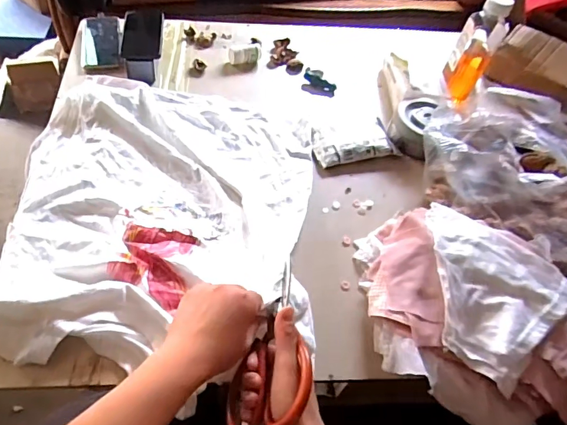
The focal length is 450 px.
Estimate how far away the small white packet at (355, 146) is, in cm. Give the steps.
Edges: (312, 150), (387, 136)
Real size: about 12.9 cm
Size in pixels = sqrt((387 - 312)^2 + (150 - 136)^2) = 76 px
Depth = focal length * real size / size in pixels = 450 * 12.9 / 76 = 76.4 cm
